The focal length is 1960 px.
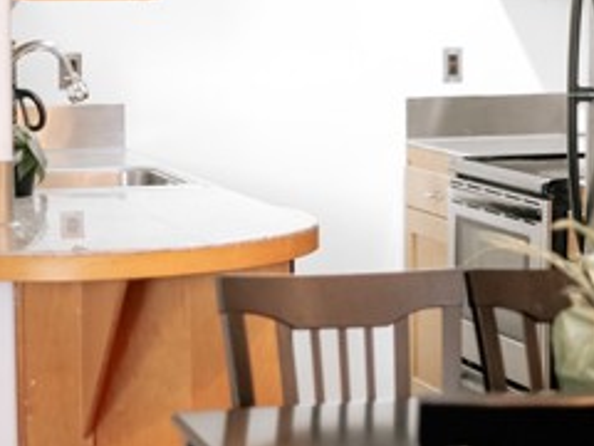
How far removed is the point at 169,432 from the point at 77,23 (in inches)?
81.4

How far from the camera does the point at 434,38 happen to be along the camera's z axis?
5970mm

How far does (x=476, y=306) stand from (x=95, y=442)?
0.97 metres

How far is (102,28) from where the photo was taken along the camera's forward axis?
5.63 metres

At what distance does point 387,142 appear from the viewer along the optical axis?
19.5ft

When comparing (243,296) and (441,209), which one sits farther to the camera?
(441,209)

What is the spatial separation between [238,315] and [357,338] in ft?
8.99

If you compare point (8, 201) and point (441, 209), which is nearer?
point (8, 201)

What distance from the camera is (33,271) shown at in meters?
3.59

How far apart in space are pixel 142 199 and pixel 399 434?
178 centimetres

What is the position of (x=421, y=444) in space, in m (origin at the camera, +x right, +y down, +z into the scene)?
(0.14, 0.24, 2.13)

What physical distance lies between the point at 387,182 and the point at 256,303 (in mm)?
2885

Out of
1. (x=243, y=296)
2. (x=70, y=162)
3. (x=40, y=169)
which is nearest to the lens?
(x=243, y=296)

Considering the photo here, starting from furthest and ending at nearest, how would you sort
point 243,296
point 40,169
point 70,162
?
point 70,162 > point 40,169 > point 243,296

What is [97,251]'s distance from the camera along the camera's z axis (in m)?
3.59

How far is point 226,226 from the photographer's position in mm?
3910

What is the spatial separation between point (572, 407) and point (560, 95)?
4051 millimetres

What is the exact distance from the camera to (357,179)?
5941 mm

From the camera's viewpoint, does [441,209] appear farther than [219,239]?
Yes

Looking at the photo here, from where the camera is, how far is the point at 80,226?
393 cm

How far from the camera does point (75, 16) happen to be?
5615 millimetres

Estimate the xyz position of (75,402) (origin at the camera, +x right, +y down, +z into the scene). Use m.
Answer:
(-0.42, 0.34, 3.80)

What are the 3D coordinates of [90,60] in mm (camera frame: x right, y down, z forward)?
(-586, -463, 5641)
